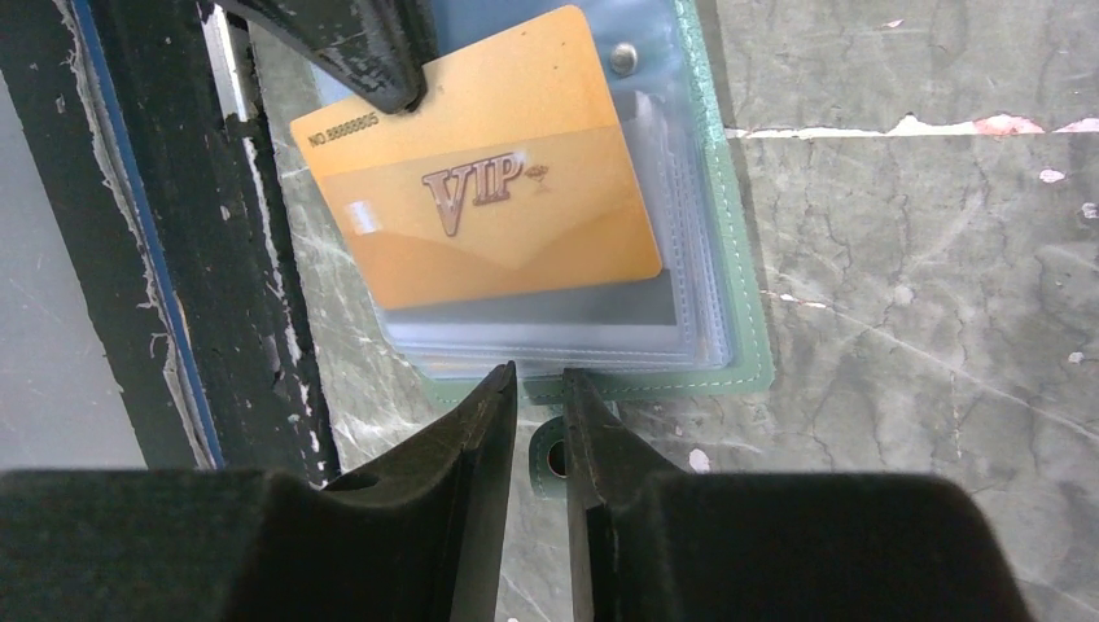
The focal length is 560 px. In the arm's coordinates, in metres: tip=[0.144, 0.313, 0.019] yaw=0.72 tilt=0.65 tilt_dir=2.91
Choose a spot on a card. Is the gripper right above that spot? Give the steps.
Card: at (482, 193)
Spot straight below the gripper: (540, 376)
Gap right in the image ≈ -0.007 m
Gap up in the image ≈ 0.049 m
Image right, in the arm's axes = (cos(yaw), sin(yaw)) = (cos(0.72), sin(0.72)) = (0.752, 0.659)
Image up, in the arm's axes = (-sin(yaw), cos(yaw)) = (-0.659, 0.752)
Move = gap right × image right + gap up × image up = -0.007 × (0.752, 0.659) + 0.049 × (-0.659, 0.752) = (-0.038, 0.032) m
New position = tip + move = (0.144, 0.313) + (-0.038, 0.032) = (0.106, 0.345) m
Length of the move = √((-0.038)² + 0.032²) = 0.050 m
Lined up (within 0.02 m)? 0.050 ≥ 0.02, so no
